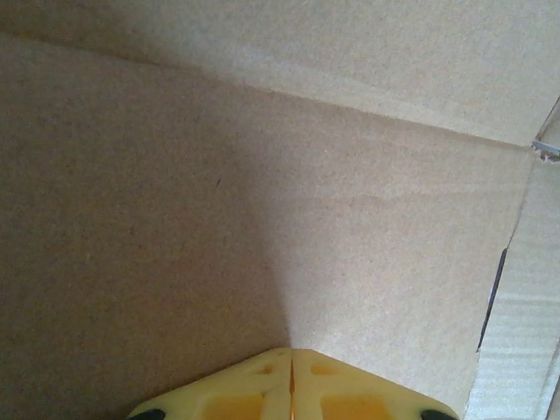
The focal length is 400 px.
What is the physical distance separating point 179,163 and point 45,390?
0.04 m

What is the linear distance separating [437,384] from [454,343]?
0.02 m

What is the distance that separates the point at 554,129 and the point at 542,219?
0.144 ft

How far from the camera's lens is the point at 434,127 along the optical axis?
119mm

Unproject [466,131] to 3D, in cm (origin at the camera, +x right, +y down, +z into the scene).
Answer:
(6.4, -2.7, 13.5)

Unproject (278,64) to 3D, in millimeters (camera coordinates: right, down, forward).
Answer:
(0, -27, 75)

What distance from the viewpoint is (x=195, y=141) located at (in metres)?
0.07

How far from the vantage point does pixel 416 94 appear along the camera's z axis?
0.355ft

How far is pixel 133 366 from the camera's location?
0.07 meters

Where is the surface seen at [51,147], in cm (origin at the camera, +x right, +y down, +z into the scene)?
(-3.0, -0.8, 5.3)

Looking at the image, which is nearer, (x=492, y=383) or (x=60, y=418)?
(x=60, y=418)

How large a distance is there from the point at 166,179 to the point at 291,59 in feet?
0.11

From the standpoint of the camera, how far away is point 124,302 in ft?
0.21

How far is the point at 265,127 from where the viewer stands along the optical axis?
76mm

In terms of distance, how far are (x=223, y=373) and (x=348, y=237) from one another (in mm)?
46

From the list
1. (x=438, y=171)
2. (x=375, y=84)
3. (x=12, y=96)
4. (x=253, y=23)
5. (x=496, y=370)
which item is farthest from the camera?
(x=496, y=370)

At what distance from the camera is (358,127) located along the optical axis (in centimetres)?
9.5

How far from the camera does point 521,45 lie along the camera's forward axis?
146 millimetres

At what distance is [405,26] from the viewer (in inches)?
3.83

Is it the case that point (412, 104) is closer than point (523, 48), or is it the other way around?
point (412, 104)

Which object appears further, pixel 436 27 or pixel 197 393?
pixel 436 27

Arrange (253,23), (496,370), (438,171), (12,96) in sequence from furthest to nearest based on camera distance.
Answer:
(496,370) > (438,171) > (253,23) > (12,96)
